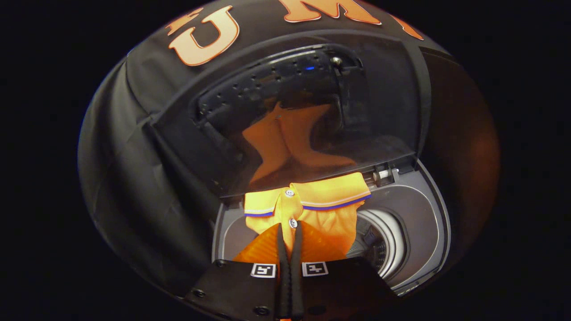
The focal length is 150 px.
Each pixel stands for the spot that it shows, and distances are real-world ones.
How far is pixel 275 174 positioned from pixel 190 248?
2.062ft

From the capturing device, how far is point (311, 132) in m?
0.16

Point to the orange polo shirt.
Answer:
(312, 209)

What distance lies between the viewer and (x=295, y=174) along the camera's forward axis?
0.681ft

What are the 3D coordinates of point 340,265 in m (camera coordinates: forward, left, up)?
(0.061, -0.029, -0.065)

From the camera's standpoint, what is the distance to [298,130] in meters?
0.16

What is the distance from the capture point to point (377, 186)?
18.3 centimetres

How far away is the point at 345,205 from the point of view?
0.14 meters

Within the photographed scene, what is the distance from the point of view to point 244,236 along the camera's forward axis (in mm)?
242

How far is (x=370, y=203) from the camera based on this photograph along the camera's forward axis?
213 mm

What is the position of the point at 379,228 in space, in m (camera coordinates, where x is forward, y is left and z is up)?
(0.211, -0.168, -0.134)

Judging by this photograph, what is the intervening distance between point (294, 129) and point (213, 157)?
126mm

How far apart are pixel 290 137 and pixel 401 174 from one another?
177mm

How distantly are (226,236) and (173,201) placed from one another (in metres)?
0.51

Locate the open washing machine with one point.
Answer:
(415,232)

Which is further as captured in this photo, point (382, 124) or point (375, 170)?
point (375, 170)

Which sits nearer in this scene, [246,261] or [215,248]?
[246,261]

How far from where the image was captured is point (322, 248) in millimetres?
90

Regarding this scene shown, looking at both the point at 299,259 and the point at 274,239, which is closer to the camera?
the point at 299,259
